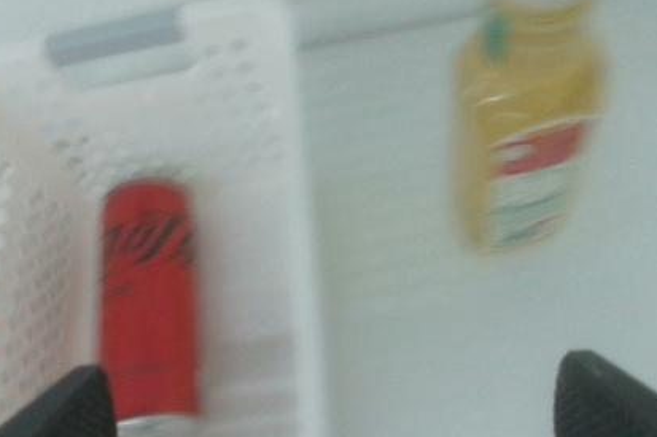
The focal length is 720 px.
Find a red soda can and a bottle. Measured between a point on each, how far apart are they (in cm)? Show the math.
Red soda can: at (147, 328), depth ≈ 36.6 cm
Bottle: at (528, 61), depth ≈ 28.9 cm
Offset across the image ≈ 20.7 cm
Depth offset = 36.6 - 28.9 = 7.7 cm
Total distance = √(offset across the image² + depth offset²) = √(20.7² + 7.7²) = 22.1 cm
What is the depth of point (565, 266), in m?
0.404
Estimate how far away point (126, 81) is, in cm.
38.2
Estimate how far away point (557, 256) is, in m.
0.407
